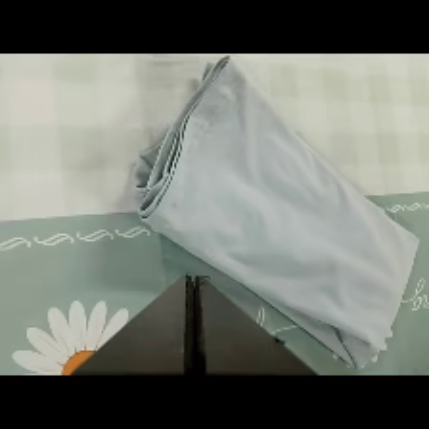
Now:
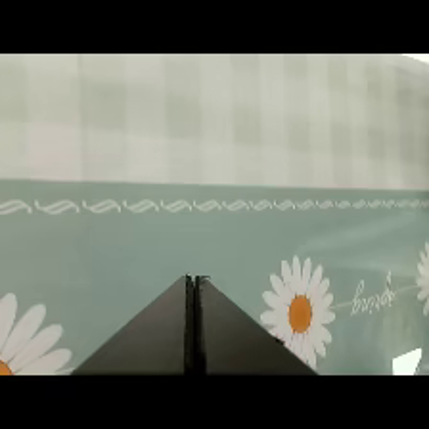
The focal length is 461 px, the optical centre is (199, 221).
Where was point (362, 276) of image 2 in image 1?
[422, 275]
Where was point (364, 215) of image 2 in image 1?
[420, 216]
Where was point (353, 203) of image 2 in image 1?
[407, 207]
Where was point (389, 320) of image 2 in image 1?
out of view
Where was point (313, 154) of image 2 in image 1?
[360, 165]
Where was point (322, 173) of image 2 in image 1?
[371, 181]
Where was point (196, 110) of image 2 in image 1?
[245, 140]
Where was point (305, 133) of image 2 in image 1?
[351, 147]
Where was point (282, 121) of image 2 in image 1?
[327, 139]
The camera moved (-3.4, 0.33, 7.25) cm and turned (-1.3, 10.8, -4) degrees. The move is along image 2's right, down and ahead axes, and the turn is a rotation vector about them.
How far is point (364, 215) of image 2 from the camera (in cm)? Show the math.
Match in image 1: (420, 216)
Lens distortion: small
Without the rotation = (420, 216) rotated by (1.3, -10.8, 4) degrees = (321, 218)
Disparity in x = 321 - 364 = -43 px
Pixels from centre = 321 - 199 = 122 px
Depth = (focal length × move right - pixels from centre × move ahead) / disparity = (461 × (-3.4) - 122 × 7.25) / (-43) = (-1567.4 - 884.5) / (-43) = -2451.9 / (-43) = 57.0 cm
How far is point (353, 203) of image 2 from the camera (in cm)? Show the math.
Match in image 1: (407, 207)
Lens distortion: small
Without the rotation = (407, 207) rotated by (1.3, -10.8, 4) degrees = (310, 208)
Disparity in x = 310 - 353 = -43 px
Pixels from centre = 310 - 199 = 111 px
Depth = (focal length × move right - pixels from centre × move ahead) / disparity = (461 × (-3.4) - 111 × 7.25) / (-43) = (-1567.4 - 804.75) / (-43) = -2372.15 / (-43) = 55.2 cm
